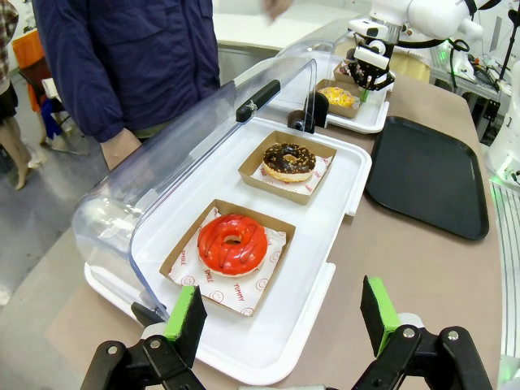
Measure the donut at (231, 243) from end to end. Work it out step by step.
Physical span ≈ 9.1 cm
Edges: (197, 244), (266, 244)
Span in pixels = 266 − 197 = 69 px
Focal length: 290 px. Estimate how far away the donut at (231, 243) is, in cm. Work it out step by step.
Distance from the camera = focal length × physical span / span in pixels = 290 × 9.1 / 69 = 38.2 cm
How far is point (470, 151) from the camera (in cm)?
59.9
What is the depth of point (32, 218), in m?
1.623
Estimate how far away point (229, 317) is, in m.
0.341
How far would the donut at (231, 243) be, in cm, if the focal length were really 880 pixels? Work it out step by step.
Distance from the camera = focal length × physical span / span in pixels = 880 × 9.1 / 69 = 116.1 cm
